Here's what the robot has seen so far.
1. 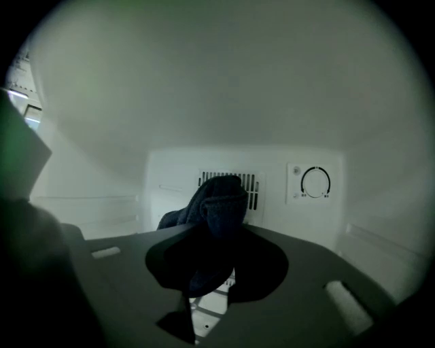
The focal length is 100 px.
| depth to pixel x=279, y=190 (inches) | 4.6 |
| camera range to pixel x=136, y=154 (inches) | 6.5 |
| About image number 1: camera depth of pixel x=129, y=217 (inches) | 6.1 |
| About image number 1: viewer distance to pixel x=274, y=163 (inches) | 4.8 |
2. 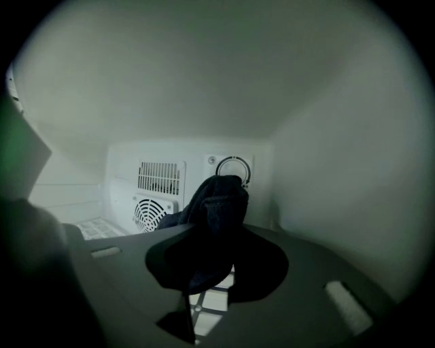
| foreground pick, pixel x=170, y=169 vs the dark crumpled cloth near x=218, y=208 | dark crumpled cloth near x=218, y=208 |
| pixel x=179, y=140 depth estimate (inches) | 5.6 |
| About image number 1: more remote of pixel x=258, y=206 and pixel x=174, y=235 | pixel x=258, y=206 |
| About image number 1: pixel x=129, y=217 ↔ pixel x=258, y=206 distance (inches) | 9.1 |
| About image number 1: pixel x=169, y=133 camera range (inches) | 4.6 |
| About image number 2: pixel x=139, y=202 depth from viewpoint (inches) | 5.8 |
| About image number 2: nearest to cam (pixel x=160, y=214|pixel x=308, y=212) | pixel x=308, y=212 |
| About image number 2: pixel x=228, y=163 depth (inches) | 5.2 |
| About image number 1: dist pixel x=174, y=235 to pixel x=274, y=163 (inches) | 5.2 |
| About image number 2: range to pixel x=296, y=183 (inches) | 2.8 |
